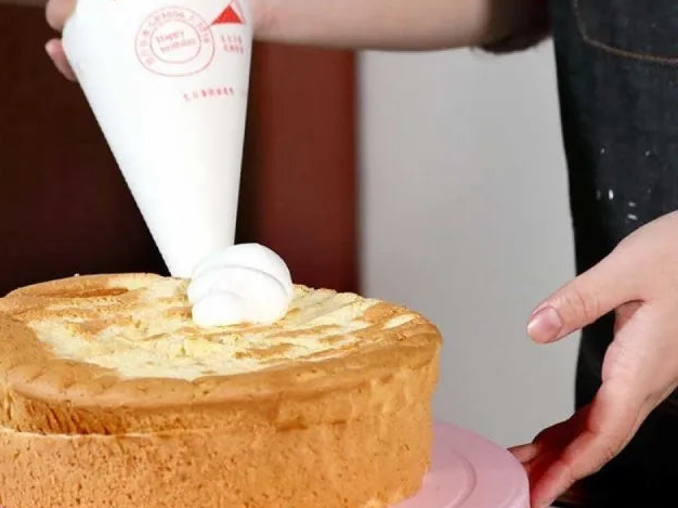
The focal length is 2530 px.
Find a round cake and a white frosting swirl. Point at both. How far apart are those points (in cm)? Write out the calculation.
Round cake: pixel (195, 411), depth ≈ 103.4 cm
White frosting swirl: pixel (240, 287), depth ≈ 113.2 cm
Difference across the image ≈ 5.6 cm
Depth difference = 113.2 - 103.4 = 9.8 cm
Straight-line distance = √(difference across the image² + depth difference²) = √(5.6² + 9.8²) = 11.3 cm
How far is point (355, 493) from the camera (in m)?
1.069
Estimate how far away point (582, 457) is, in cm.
118.4
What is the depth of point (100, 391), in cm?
104.8
